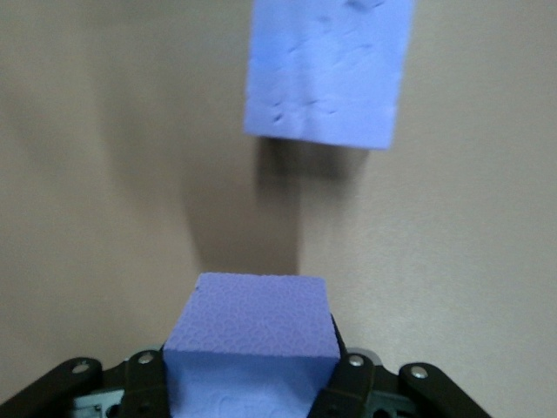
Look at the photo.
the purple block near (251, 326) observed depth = 12 cm
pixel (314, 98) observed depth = 14 cm
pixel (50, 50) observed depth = 21 cm
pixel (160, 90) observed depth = 20 cm
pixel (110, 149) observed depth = 21 cm
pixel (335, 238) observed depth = 21 cm
